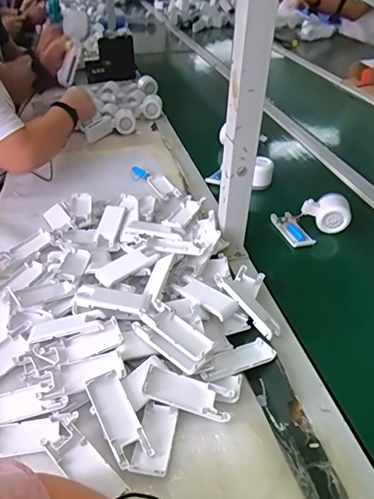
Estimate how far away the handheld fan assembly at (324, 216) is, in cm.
75.8
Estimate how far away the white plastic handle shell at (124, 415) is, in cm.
45.2
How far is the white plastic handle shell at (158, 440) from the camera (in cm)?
44.2
